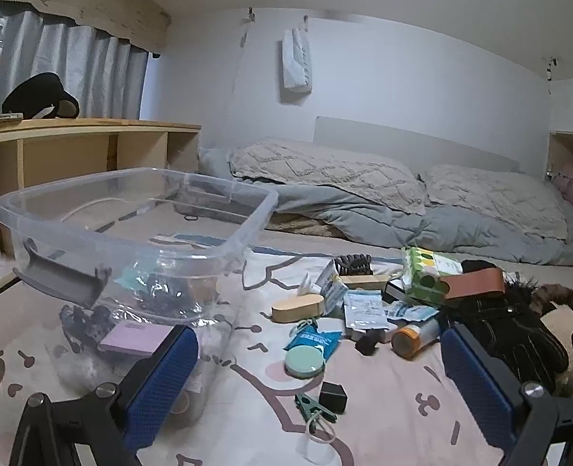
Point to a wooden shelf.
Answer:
(82, 132)

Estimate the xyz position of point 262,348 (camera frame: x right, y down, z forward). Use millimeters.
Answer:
(-35, 160, 386)

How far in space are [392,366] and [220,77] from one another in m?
1.396

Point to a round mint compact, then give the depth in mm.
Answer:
(304, 363), 339 mm

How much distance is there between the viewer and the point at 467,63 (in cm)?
110.8

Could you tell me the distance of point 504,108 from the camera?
1.150 metres

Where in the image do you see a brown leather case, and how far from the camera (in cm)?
(472,285), 37.7 cm

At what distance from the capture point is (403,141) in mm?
1275

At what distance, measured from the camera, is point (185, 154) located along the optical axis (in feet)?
4.521

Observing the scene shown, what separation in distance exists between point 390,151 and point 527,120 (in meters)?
0.903

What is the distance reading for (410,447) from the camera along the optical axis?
213 millimetres

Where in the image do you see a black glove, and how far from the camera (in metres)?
[510, 332], 0.287 metres

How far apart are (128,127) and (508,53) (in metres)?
1.766

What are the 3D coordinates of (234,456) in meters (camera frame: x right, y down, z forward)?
(-0.053, 0.200, 0.205)

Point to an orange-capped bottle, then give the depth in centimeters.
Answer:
[415,337], 35.5 centimeters

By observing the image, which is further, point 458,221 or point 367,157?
point 367,157

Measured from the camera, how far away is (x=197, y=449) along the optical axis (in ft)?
0.680

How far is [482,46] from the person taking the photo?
104.1 cm

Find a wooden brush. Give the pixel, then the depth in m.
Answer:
[296, 307], 0.458 m

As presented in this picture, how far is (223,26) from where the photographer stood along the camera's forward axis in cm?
117.9

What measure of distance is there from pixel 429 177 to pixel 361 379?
998 mm

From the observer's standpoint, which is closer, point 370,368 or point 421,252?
point 370,368

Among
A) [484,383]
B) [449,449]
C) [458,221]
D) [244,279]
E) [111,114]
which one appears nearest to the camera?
[484,383]
